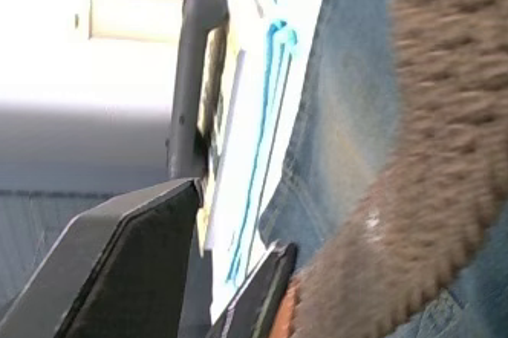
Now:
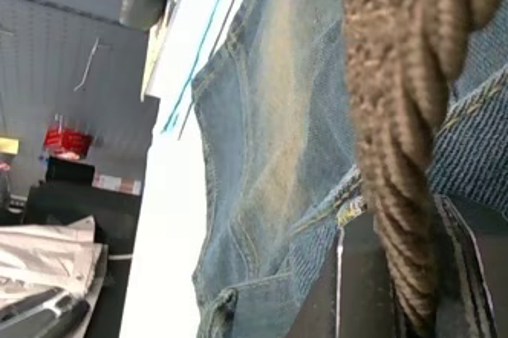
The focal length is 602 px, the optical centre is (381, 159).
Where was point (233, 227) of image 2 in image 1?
hidden
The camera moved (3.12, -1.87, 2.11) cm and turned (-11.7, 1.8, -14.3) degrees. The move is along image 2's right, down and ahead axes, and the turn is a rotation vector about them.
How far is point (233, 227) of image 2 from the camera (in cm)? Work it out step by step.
Same point in image 1: hidden, so can't triangulate
Estimated depth ≈ 29.8 cm
